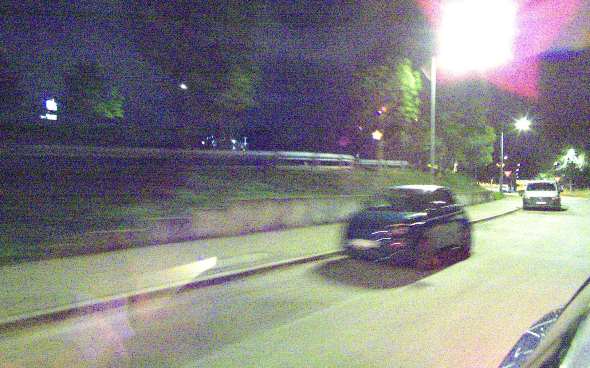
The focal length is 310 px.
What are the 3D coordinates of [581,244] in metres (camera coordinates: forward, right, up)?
(7.76, 7.39, -1.58)

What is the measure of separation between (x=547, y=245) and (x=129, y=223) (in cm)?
995

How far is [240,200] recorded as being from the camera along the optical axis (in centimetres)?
793

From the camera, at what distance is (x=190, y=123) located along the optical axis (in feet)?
29.5

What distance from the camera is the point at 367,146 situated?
69.7 m

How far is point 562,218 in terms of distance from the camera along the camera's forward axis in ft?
45.5

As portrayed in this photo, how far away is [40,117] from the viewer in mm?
16501

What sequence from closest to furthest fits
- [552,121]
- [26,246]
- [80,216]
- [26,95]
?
[26,246] < [80,216] < [26,95] < [552,121]

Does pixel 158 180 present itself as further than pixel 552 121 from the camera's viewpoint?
No

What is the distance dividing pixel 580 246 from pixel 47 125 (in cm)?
2227

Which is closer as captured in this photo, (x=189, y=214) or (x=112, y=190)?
(x=189, y=214)

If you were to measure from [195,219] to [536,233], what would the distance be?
33.7 feet

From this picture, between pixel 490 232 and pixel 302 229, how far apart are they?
6076mm

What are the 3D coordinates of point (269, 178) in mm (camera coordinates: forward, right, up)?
(10421, -743, 69)

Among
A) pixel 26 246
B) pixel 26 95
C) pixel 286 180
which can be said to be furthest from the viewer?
pixel 26 95

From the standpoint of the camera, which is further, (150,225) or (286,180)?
(286,180)

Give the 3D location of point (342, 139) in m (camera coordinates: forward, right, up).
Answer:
(62.91, 10.68, 8.24)

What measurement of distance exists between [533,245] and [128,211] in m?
9.66

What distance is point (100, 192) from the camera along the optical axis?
7450mm

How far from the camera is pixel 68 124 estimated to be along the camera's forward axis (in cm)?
1688

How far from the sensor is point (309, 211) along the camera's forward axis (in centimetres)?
966

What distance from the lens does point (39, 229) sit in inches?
232

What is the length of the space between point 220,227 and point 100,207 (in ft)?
8.85
